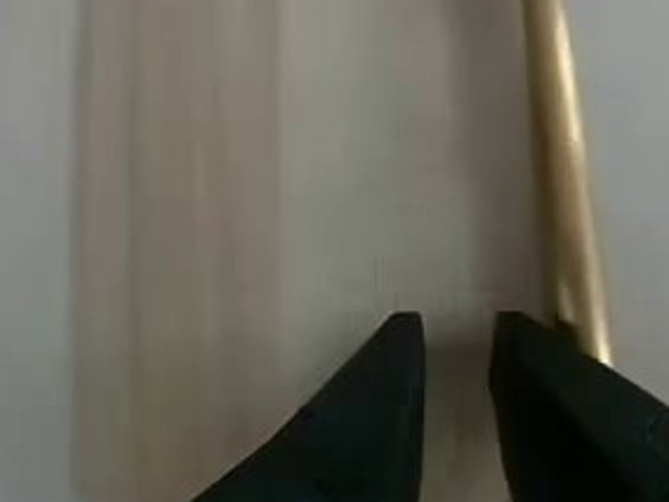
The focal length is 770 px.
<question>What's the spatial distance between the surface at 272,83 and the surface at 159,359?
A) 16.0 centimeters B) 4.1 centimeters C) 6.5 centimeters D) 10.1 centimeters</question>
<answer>B) 4.1 centimeters</answer>
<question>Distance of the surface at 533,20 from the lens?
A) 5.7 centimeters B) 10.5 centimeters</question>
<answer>B) 10.5 centimeters</answer>
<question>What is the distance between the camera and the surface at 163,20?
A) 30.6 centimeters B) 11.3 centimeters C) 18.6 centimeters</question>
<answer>B) 11.3 centimeters</answer>
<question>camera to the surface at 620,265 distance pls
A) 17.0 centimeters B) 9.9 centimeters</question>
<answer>B) 9.9 centimeters</answer>
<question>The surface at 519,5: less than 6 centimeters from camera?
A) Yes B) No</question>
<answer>B) No</answer>
